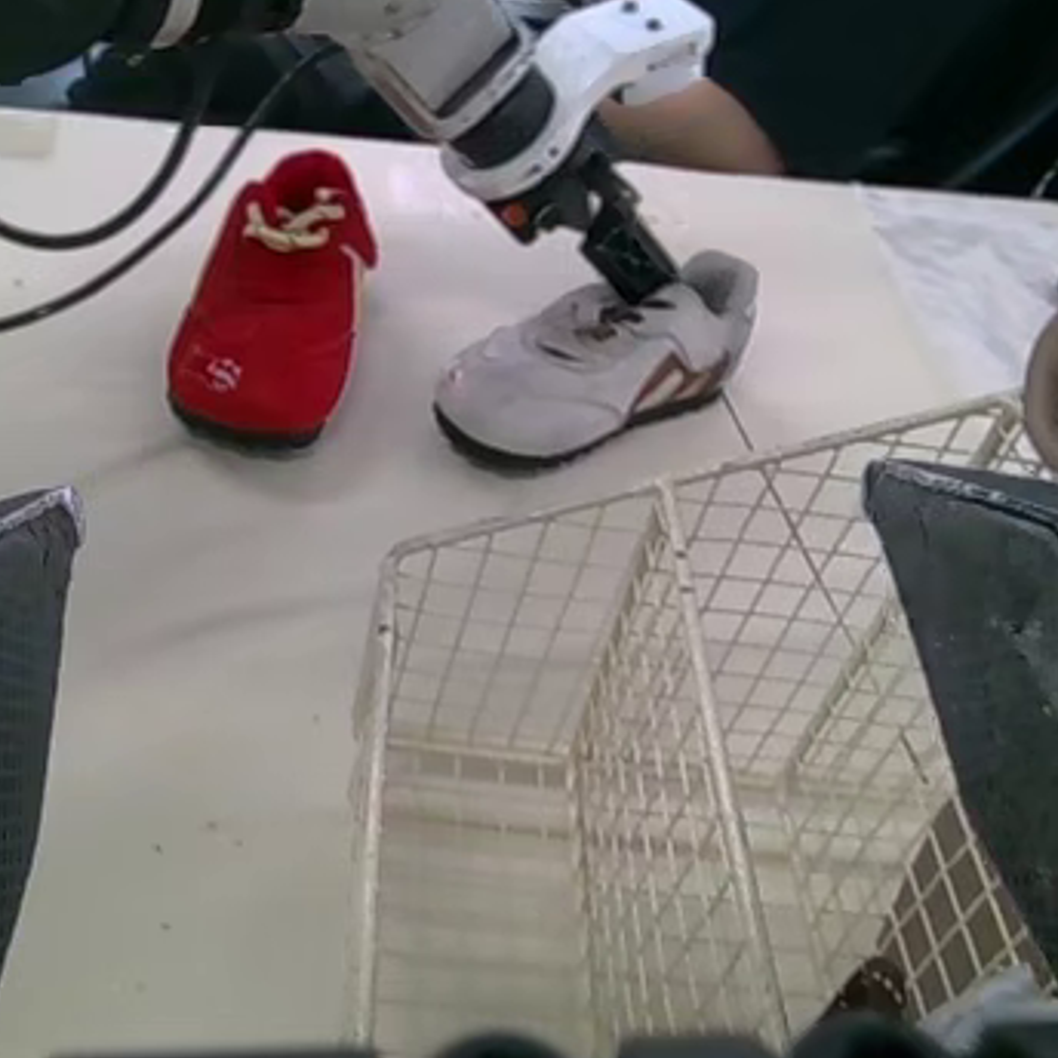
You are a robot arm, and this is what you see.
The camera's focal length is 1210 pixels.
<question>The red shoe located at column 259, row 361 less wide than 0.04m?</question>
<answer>no</answer>
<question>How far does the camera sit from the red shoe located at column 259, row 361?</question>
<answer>roughly 18.9in</answer>
